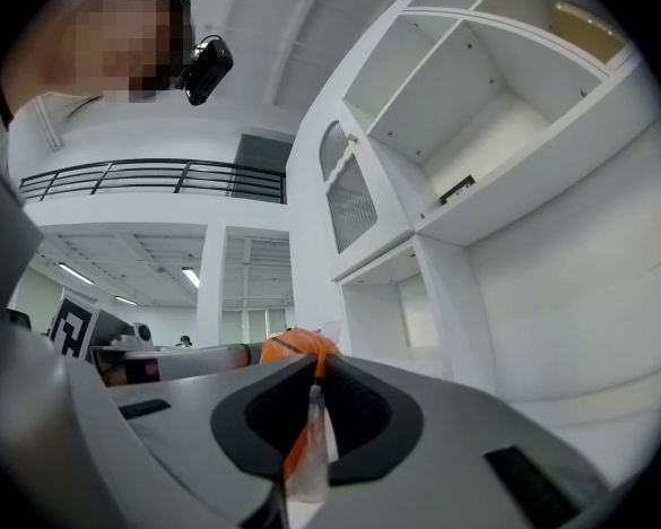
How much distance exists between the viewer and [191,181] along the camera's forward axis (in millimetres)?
1915

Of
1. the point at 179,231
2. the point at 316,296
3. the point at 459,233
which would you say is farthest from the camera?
the point at 179,231

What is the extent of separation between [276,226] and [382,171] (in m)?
1.890

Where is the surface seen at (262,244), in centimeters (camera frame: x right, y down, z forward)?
(-109.4, -32.1, 261.9)

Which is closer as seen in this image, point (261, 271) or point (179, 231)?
point (179, 231)

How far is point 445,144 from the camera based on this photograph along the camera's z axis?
0.403m

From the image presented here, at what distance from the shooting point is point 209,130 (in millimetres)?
2395

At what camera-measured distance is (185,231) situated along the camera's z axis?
1.643 metres

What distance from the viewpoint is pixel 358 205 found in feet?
1.340

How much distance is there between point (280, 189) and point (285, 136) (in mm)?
1529

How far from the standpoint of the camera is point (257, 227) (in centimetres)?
190.0

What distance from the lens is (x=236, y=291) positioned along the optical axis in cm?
420.0

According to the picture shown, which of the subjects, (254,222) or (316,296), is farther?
(254,222)

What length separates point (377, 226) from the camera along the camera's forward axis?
341 mm

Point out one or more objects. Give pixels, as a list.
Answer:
- pack (293, 345)

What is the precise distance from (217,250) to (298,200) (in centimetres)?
102.7

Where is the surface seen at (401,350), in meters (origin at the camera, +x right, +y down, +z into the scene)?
(0.225, 0.272, 0.481)

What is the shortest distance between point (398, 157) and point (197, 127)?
4.107 m
